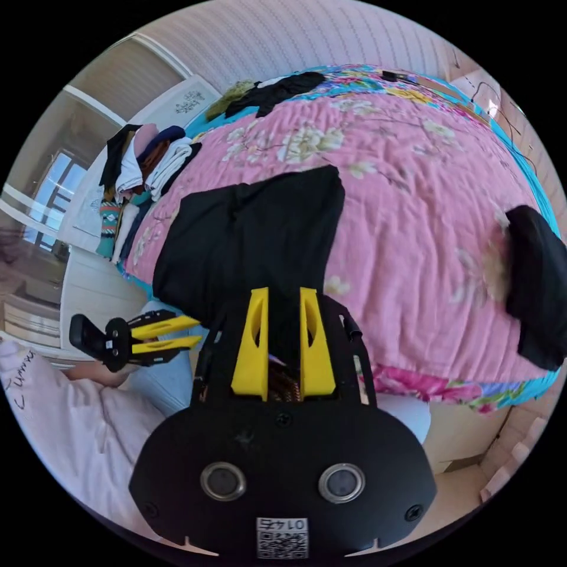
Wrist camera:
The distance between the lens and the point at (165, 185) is 57 centimetres.
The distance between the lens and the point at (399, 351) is 19 centimetres.
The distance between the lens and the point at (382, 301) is 20 centimetres.
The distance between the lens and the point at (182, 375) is 34 centimetres.
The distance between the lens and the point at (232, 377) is 6 centimetres.
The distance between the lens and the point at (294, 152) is 34 centimetres.
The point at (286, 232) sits 27 centimetres from the camera.
